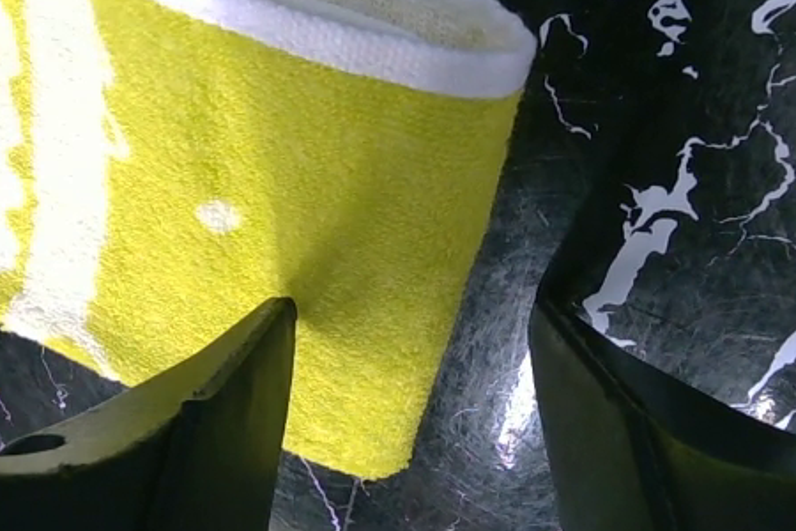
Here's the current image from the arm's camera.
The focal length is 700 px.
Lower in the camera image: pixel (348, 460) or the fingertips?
pixel (348, 460)
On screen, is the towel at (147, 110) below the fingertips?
no
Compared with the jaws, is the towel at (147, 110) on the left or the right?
left
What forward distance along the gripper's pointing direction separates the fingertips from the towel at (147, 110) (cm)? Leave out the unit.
2.4
